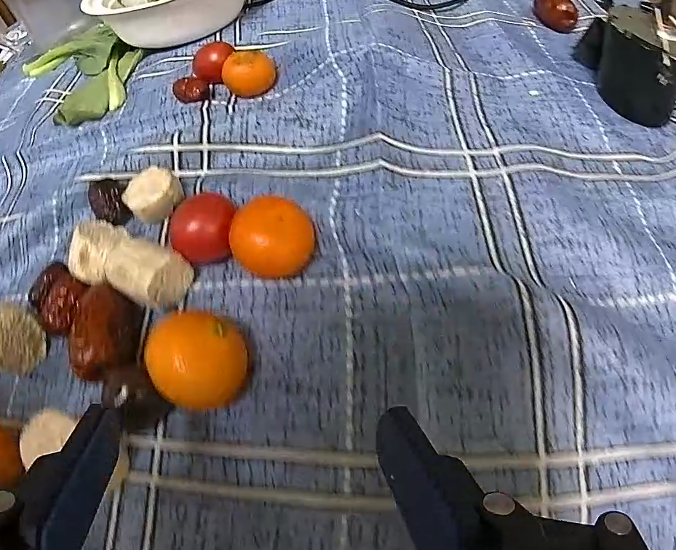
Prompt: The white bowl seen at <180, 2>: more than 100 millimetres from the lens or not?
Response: yes

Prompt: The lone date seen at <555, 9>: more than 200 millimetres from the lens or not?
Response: yes

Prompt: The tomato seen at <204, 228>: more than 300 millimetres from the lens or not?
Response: no

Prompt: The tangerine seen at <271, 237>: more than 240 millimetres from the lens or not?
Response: no

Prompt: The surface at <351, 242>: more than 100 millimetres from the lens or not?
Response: yes

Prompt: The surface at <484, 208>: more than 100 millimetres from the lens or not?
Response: yes

